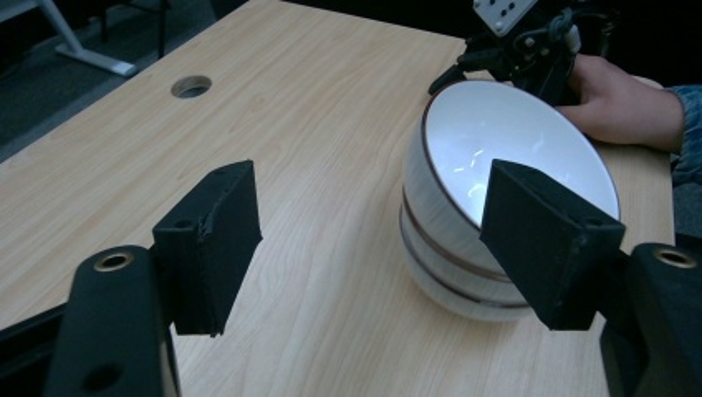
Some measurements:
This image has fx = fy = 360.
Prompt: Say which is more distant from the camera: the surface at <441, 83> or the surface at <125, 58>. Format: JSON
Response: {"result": "surface at <125, 58>"}

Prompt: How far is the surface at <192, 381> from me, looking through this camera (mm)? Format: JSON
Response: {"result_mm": 234}

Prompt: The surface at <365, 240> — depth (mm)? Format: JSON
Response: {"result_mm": 299}

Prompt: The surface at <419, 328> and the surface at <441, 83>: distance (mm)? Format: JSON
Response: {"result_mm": 259}

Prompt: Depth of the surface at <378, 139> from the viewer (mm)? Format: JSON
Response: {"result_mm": 374}

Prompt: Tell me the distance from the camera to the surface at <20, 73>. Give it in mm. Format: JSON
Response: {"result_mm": 1620}

